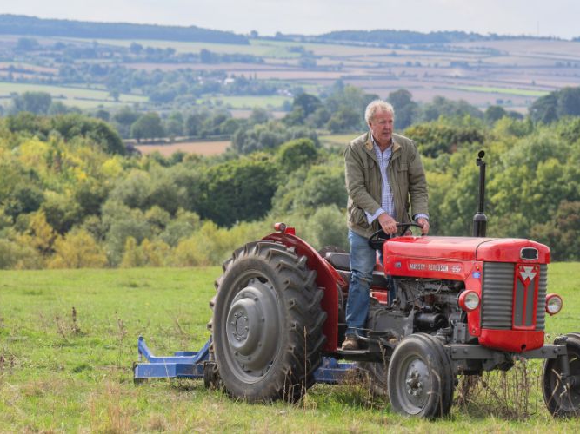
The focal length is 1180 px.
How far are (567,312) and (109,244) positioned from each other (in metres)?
53.9

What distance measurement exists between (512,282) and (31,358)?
23.1 ft

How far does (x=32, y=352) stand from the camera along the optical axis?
51.9ft

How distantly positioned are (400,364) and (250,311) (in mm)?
1872

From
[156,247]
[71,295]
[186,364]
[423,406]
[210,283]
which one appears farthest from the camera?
[156,247]

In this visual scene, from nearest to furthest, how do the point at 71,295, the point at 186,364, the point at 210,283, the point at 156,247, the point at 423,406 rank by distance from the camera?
1. the point at 423,406
2. the point at 186,364
3. the point at 71,295
4. the point at 210,283
5. the point at 156,247

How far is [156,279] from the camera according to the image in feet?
112

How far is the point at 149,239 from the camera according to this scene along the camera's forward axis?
7773 centimetres

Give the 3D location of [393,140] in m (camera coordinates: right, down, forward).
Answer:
(1.07, -0.79, 12.22)

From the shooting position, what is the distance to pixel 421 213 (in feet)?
40.2

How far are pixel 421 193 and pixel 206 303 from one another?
47.0 feet

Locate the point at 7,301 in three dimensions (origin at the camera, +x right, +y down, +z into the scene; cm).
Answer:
(-601, 181, 2497)

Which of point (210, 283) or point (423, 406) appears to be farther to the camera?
point (210, 283)

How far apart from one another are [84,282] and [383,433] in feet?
77.4

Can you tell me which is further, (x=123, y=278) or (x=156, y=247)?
(x=156, y=247)

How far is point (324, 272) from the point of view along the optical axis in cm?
1213

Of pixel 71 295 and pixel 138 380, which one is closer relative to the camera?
pixel 138 380

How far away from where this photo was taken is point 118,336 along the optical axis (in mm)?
18123

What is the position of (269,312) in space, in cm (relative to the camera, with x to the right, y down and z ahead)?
(-21, 97, 1209)

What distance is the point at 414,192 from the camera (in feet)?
40.5

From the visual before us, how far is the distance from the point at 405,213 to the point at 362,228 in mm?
602

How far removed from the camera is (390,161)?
12136 mm

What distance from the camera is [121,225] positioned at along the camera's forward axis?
7785 cm
